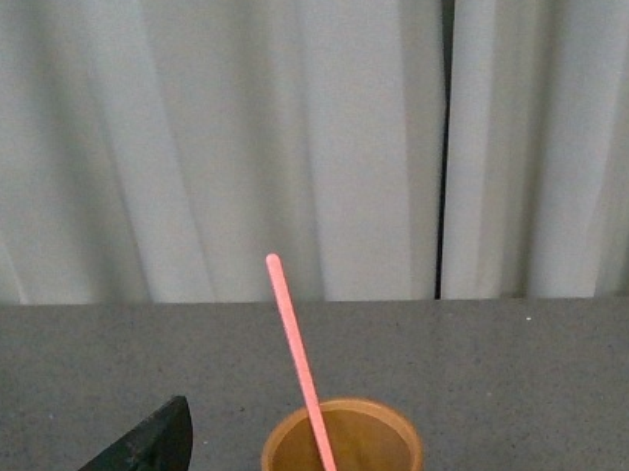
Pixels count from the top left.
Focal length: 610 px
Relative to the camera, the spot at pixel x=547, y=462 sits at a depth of 431 mm.
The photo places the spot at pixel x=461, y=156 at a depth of 582 mm.
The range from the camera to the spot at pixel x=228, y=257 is 658 mm.
